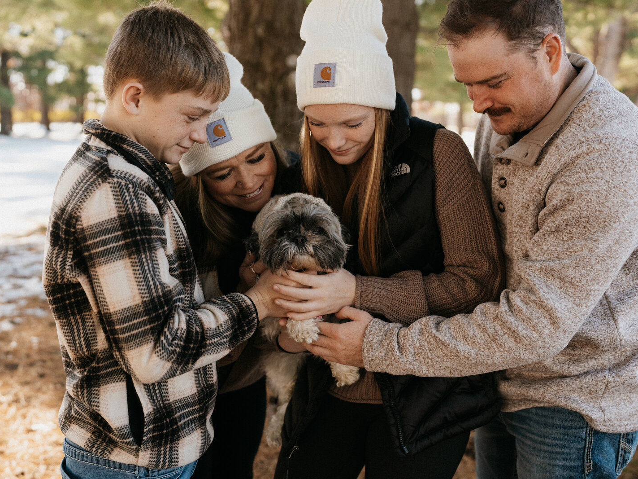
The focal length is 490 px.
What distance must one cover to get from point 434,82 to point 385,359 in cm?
1749

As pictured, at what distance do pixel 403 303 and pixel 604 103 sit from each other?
4.03ft

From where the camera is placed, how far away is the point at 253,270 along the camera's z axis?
270cm

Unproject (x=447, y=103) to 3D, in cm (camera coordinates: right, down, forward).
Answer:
(862, -907, 3269)

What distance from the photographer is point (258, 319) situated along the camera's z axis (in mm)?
2171

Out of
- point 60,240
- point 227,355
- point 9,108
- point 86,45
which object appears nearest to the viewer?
point 60,240

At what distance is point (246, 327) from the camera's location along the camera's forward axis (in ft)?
6.85

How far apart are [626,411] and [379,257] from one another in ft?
4.30

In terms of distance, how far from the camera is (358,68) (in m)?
2.61

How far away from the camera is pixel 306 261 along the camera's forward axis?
243cm

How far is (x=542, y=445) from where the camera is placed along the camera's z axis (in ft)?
7.37

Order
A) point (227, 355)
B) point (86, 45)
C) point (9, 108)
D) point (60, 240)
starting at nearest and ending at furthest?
point (60, 240), point (227, 355), point (86, 45), point (9, 108)

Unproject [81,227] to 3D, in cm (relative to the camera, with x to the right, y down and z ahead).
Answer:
(-82, -4, 170)

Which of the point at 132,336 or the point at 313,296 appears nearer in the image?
the point at 132,336

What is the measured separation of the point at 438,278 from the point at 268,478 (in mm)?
2546

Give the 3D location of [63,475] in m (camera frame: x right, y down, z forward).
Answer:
(-1.05, 0.97, 2.04)

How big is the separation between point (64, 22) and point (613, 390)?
9204 millimetres

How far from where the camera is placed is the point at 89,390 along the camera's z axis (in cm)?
191

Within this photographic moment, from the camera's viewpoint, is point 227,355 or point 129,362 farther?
point 227,355

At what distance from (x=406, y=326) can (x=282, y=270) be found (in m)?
0.68

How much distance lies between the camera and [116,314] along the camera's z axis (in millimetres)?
1747

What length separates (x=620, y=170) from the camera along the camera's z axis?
5.91 feet
